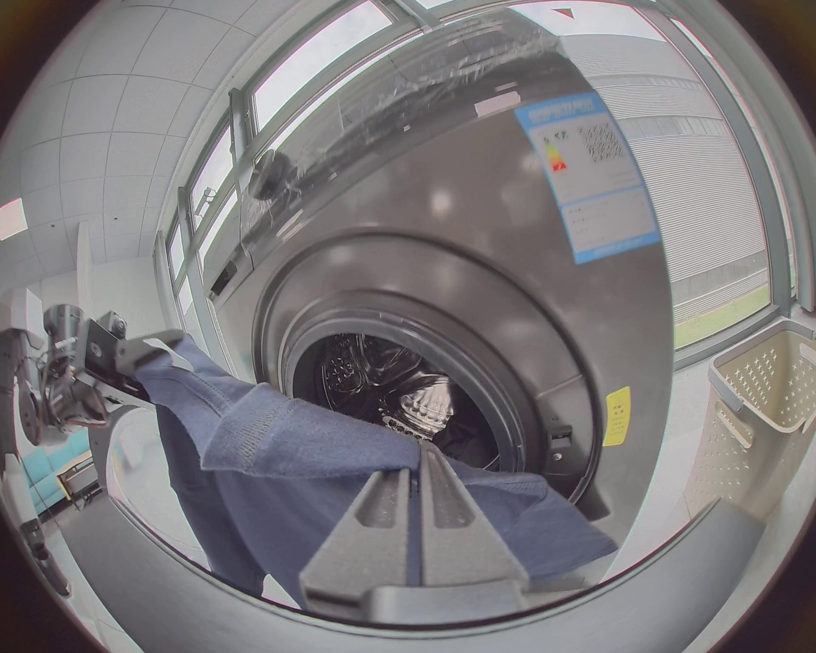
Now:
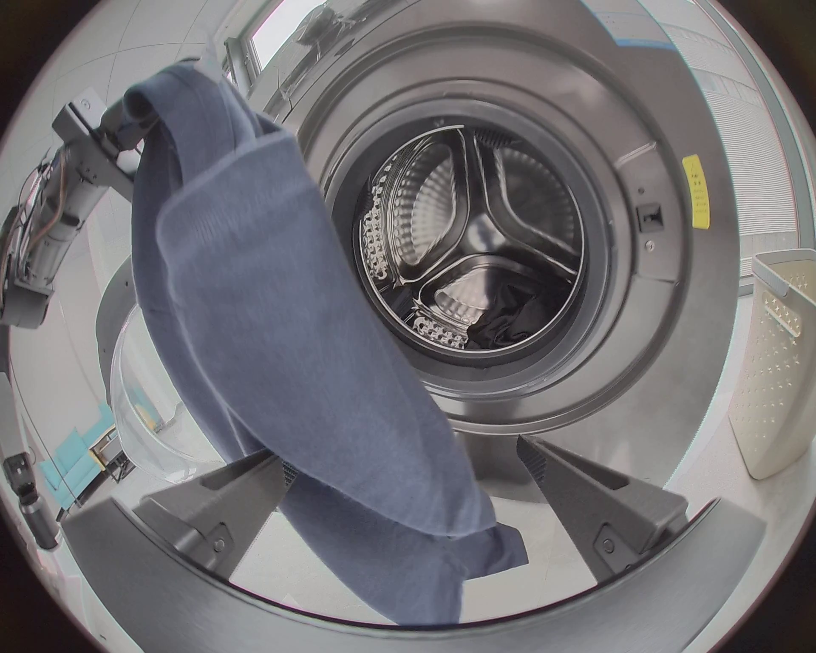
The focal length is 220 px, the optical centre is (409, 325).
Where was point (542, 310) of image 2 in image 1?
[483, 450]
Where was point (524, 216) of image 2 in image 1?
hidden
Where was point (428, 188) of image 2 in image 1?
hidden
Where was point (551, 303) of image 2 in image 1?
[488, 448]
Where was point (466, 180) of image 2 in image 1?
hidden
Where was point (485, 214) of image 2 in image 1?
hidden
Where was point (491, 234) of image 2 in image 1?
hidden
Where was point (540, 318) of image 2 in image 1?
[482, 455]
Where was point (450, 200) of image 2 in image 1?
hidden
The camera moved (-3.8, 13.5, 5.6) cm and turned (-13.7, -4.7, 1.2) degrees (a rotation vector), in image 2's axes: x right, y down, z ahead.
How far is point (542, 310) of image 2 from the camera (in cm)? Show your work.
Same point in image 1: (483, 450)
Lens distortion: too large to triangulate
Depth by eye ~ 26.7 cm
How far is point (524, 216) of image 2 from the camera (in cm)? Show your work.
Same point in image 1: hidden, so can't triangulate
Depth by eye ~ 36.7 cm
